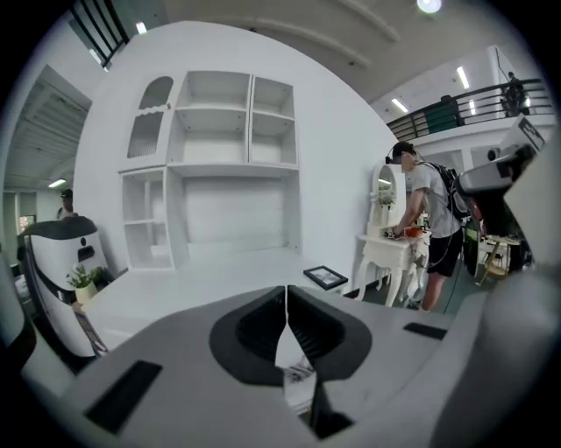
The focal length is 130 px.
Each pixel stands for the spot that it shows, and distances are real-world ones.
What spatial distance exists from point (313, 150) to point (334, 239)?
80.5 centimetres

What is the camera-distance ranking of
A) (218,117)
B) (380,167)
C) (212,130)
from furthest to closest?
(380,167), (212,130), (218,117)

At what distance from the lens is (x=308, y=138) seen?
0.997m

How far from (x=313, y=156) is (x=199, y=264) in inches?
44.35

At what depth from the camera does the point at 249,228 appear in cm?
92.4

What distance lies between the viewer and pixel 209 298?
1.224 ft

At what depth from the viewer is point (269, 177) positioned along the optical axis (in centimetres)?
93.1

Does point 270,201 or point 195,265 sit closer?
point 195,265

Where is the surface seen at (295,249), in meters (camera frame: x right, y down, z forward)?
(0.083, 0.178, 0.848)

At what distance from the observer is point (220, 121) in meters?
0.634

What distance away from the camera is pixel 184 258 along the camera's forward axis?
0.661 metres

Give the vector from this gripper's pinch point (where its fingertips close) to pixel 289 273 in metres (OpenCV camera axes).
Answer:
(0.021, 0.171, 0.449)

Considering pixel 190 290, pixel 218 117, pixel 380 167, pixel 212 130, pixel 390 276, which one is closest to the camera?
pixel 190 290

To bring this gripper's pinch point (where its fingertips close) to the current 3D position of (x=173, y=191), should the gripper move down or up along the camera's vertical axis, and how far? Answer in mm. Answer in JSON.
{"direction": "up", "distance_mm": 217}

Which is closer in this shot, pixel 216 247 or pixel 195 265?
pixel 195 265

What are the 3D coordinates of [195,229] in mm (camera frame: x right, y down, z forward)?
(-595, 48, 807)

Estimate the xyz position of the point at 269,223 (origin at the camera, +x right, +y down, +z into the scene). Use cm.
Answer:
(-10.0, 0.7, 96.8)

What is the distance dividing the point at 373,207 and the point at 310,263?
1.022 meters

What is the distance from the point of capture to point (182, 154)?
66.0cm

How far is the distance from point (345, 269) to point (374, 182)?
0.964 meters

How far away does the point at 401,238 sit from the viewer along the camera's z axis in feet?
2.983

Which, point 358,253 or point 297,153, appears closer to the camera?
point 297,153

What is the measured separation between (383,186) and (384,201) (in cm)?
21.1

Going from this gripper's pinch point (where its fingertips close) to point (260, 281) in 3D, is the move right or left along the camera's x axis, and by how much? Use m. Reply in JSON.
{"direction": "left", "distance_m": 0.098}

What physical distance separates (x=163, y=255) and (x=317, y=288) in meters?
0.933

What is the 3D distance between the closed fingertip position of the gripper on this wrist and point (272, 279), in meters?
0.445

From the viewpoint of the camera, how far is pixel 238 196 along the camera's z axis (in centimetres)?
88.1
